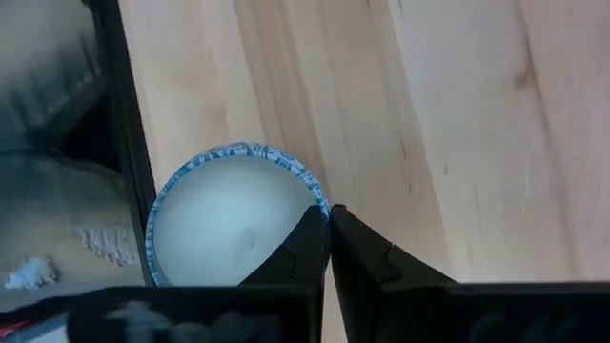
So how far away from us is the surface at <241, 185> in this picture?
11.1 centimetres.
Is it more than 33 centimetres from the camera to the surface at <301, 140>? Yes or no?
No.
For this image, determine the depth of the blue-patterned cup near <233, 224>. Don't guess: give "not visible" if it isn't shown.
11.1 centimetres.
